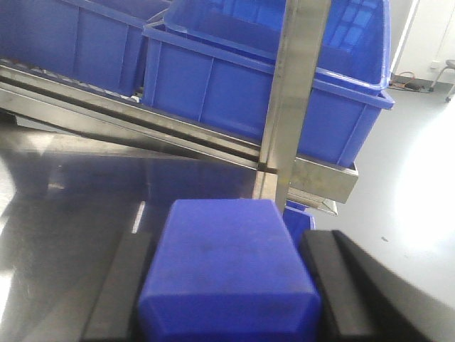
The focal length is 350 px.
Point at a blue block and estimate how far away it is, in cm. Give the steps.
Location: (228, 278)
Endpoints: (150, 270), (306, 270)
Size in pixels = 306 − 150 = 156 px
Actual size ≈ 3.8 cm
Depth = focal length × actual size ÷ size in pixels = 350 × 3.8 ÷ 156 = 8.5 cm
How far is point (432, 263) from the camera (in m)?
1.562
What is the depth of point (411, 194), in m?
2.060
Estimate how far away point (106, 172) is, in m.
0.565
